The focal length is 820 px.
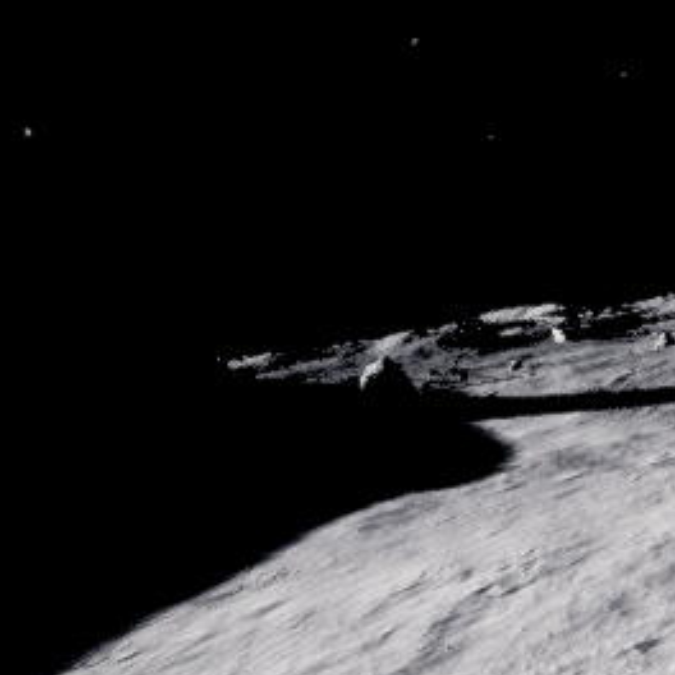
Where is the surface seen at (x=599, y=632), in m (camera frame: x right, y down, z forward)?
(3.38, 3.89, 10.32)

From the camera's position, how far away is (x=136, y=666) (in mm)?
15685

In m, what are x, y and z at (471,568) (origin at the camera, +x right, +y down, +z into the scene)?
(2.65, 4.70, 15.91)

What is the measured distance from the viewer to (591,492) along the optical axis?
21.3m

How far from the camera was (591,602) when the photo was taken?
11629 mm

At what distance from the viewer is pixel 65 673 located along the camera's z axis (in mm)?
16466

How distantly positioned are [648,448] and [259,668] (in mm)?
19013

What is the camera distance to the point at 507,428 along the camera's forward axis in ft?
141

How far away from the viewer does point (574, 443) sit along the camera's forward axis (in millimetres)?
34010

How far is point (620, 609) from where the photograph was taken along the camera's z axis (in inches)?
432

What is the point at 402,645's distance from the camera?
40.8 feet

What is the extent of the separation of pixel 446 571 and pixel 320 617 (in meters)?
2.73

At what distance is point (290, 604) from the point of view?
1711cm

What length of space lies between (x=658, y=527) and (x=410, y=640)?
558cm

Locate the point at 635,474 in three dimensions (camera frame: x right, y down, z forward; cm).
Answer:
(834, 401, 2270)
